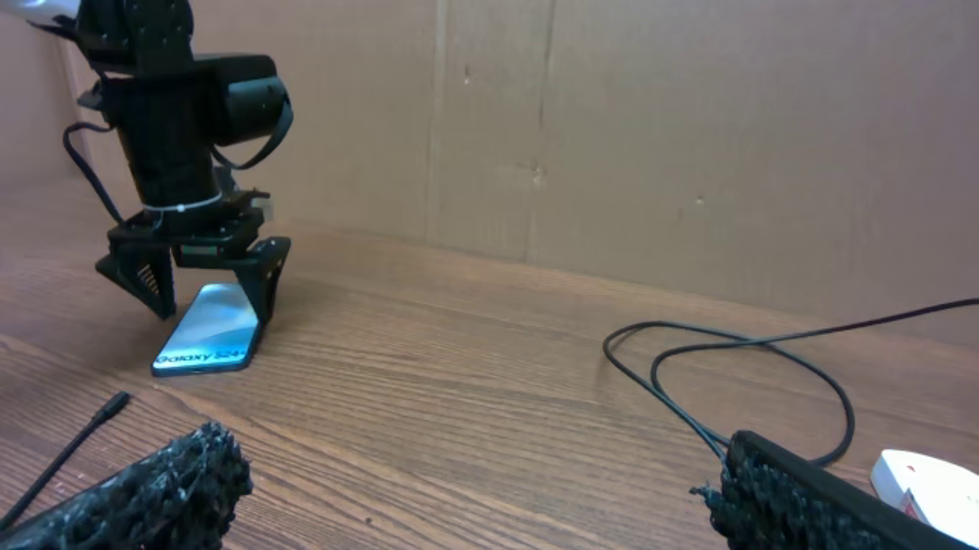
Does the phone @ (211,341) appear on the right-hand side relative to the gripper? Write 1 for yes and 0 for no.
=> 0
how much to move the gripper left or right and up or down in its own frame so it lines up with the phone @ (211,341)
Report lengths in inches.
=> Aligning the claw with the phone @ (211,341) in the gripper's own frame takes 9.6 inches left and 6.5 inches down.
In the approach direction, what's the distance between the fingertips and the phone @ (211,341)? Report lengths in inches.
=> Along the gripper's pointing direction, the phone @ (211,341) lies ahead of the fingertips by 11.7 inches.
